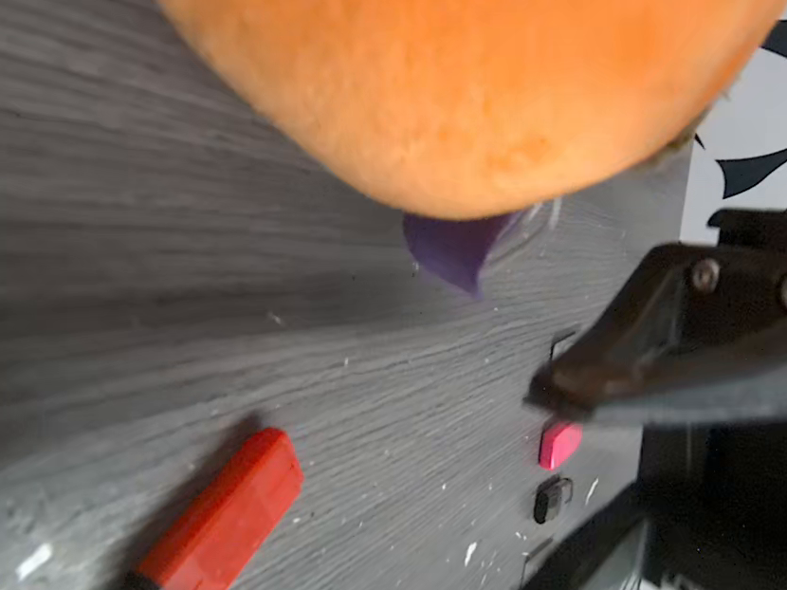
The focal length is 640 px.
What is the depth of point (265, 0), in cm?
6.9
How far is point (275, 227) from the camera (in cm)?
13.4
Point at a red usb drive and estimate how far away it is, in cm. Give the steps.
Pixel: (194, 562)
Opposite edges: (162, 536), (229, 586)
Apparent size = √((229 − 162)² + (586 − 536)²) = 84 px
Real size ≈ 1.6 cm
Distance = focal length × real size / apparent size = 640 × 1.6 / 84 = 12.2 cm
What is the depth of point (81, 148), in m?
0.094
